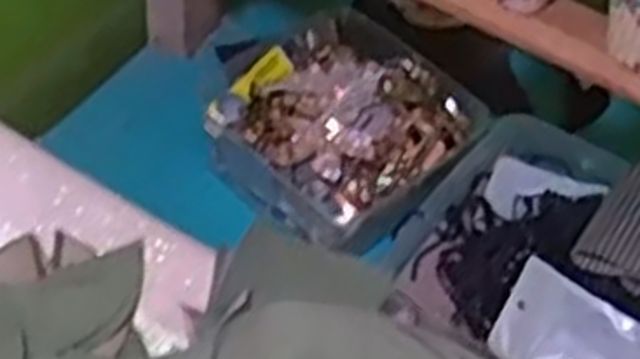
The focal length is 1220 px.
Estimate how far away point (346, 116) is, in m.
0.832
